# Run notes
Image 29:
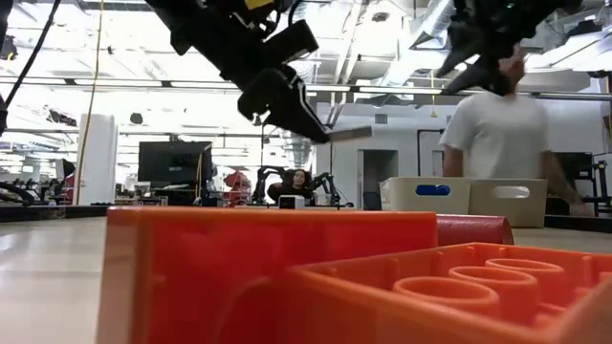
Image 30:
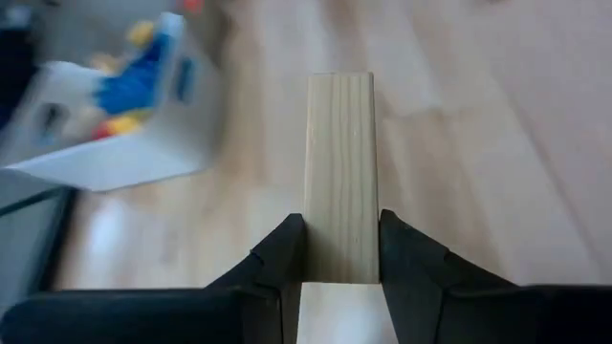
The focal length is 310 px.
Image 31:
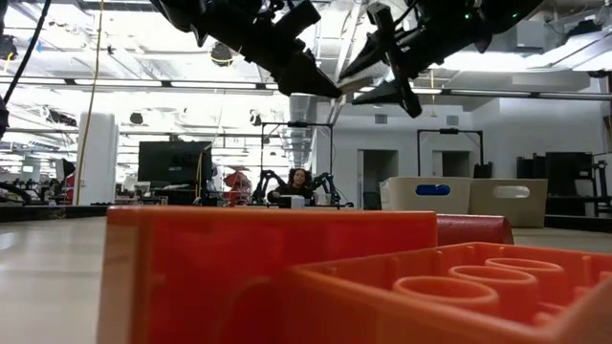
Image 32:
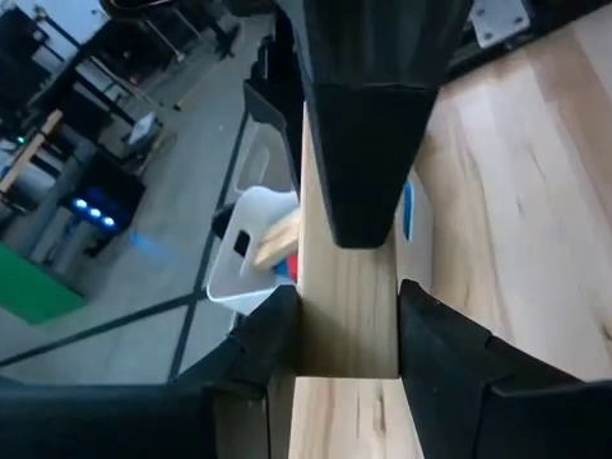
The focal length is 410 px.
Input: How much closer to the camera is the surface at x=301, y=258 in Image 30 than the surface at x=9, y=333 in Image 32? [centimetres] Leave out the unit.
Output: 361.6
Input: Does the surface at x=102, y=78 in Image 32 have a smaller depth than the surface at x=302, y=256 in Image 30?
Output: No
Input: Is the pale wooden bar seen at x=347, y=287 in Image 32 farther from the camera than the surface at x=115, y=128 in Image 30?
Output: No
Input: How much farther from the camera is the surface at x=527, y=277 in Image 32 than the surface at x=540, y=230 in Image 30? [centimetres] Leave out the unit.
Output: 11.6
